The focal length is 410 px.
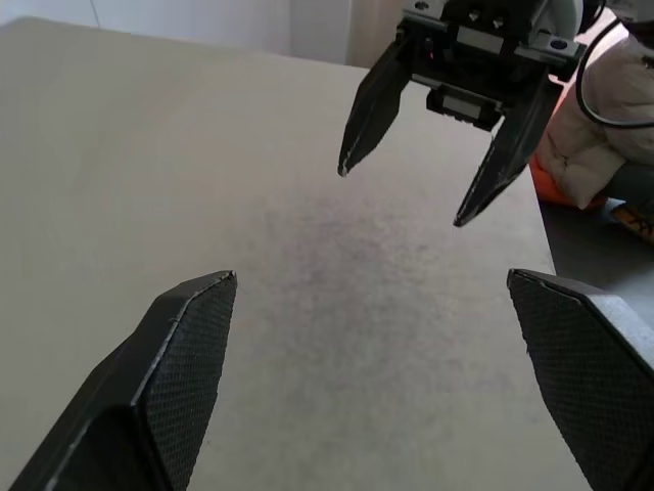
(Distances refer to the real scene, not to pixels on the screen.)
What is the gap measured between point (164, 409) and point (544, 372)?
78mm

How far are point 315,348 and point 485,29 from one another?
7.89 inches

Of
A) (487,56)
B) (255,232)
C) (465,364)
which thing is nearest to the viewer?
(487,56)

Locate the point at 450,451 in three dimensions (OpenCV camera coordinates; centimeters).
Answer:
(7.0, 11.4, 22.4)

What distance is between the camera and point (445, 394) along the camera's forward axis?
0.245 metres

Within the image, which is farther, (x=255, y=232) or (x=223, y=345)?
(x=255, y=232)

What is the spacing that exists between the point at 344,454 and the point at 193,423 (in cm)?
17.0

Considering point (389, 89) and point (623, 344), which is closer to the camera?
point (623, 344)

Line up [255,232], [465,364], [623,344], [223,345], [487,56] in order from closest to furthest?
1. [623,344]
2. [223,345]
3. [487,56]
4. [465,364]
5. [255,232]

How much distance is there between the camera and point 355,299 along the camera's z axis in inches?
11.46

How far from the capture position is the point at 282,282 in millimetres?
298

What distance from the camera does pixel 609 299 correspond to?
0.074 metres

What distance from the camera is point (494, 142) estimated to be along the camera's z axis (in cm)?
16.7

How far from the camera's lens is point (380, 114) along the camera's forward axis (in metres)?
0.208

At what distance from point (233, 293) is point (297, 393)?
160mm

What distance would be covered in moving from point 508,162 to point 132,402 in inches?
5.95

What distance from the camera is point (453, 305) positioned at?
293 mm

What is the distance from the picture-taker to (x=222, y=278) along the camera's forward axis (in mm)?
95

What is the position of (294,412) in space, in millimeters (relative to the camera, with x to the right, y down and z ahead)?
(-18, 97, 236)

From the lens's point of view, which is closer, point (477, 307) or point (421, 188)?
point (477, 307)

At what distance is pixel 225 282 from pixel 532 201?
0.382 m

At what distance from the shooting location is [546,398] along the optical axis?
88mm

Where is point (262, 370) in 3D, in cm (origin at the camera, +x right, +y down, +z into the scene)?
(-4.0, 7.7, 25.0)
